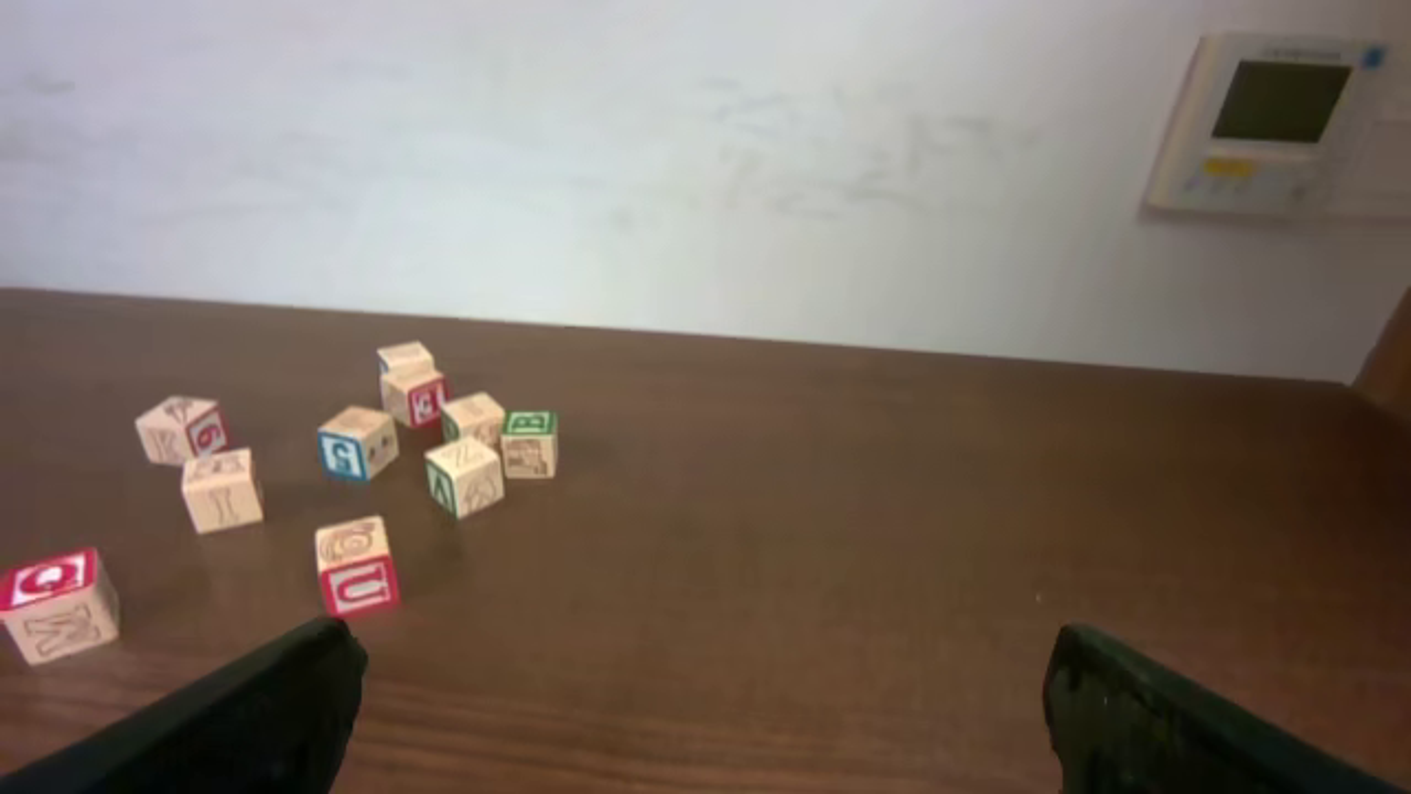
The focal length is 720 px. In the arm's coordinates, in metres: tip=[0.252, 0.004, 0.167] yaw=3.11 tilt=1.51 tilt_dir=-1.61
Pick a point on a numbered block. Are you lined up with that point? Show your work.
Numbered block: pixel (56, 592)
Spot straight below the gripper: below the image
Error right in the image ~ -0.261 m
Error up in the image ~ 0.153 m
Image right, in the arm's axes = (cos(yaw), sin(yaw)) = (cos(3.11), sin(3.11)) = (-1.000, 0.032)
Image up, in the arm's axes = (-sin(yaw), cos(yaw)) = (-0.032, -1.000)
Move = error right * image right + error up * image up = -0.261 * (-1.000, 0.032) + 0.153 * (-0.032, -1.000) = (0.256, -0.161) m
New position = tip + move = (0.252, 0.004) + (0.256, -0.161) = (0.508, -0.157) m
Length of the move = sqrt(0.256**2 + (-0.161)**2) = 0.302 m
Lined up (within 0.02 m)? 0.302 >= 0.02, so no
